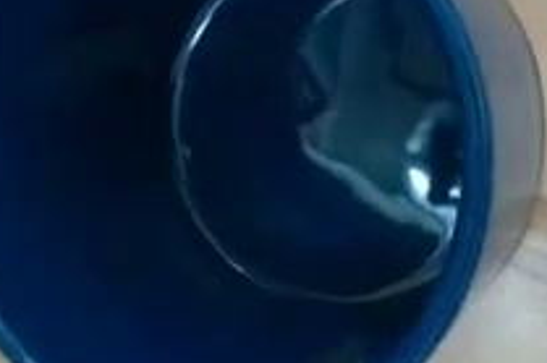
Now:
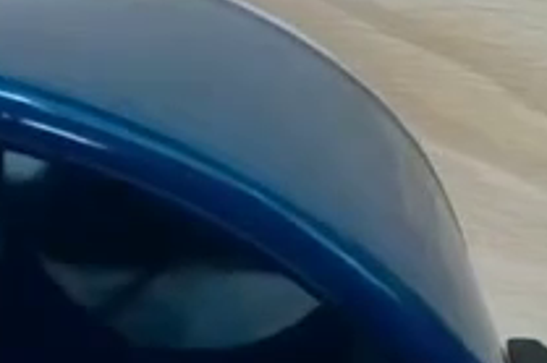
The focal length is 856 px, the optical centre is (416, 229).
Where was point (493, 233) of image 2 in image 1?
out of view
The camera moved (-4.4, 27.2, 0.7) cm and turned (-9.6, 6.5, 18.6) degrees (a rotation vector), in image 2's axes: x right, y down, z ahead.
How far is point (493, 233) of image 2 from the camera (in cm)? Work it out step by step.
In image 1: out of view, so can't triangulate
Depth by eye ≈ 18.1 cm
